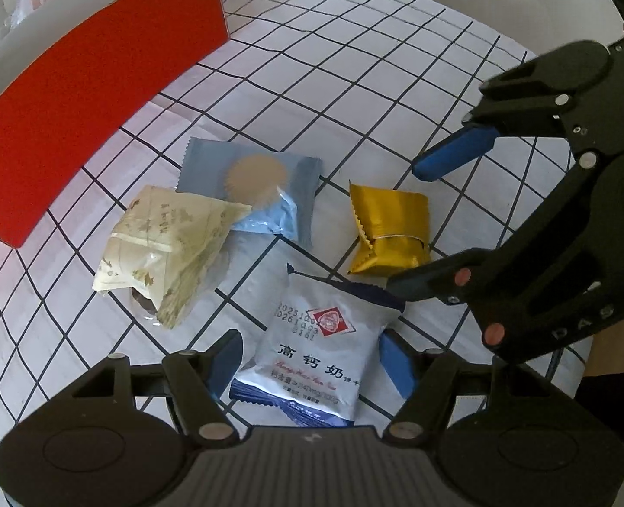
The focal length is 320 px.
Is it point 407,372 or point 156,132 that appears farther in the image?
point 156,132

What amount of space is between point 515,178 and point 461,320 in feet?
0.393

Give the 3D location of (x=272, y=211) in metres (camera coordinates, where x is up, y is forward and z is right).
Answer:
(0.022, 0.171, -0.021)

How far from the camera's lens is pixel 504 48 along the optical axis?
26.8cm

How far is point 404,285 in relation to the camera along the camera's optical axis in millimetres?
139

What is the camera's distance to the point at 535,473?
3.8 centimetres

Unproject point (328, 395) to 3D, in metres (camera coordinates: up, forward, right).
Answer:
(-0.065, 0.140, 0.008)

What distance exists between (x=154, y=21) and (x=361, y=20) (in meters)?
0.209

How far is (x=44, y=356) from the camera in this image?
0.157 meters

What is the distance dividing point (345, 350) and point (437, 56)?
0.278 meters

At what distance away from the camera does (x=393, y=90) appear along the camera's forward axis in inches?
9.10

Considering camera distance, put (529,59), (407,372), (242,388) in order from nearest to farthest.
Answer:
(407,372)
(242,388)
(529,59)

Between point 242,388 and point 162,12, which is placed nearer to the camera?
point 242,388

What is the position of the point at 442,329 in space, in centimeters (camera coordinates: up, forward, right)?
(-4.1, 16.4, 7.1)

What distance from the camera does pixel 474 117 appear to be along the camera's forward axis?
0.467 feet

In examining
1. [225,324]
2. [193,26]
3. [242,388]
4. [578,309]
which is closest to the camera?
[578,309]

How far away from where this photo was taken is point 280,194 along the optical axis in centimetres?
17.0

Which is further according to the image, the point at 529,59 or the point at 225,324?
the point at 529,59

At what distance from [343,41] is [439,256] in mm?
220

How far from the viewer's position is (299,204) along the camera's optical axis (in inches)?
6.93

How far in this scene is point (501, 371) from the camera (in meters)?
0.079

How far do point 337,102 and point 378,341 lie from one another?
17.4cm

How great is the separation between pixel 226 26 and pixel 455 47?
0.751 ft
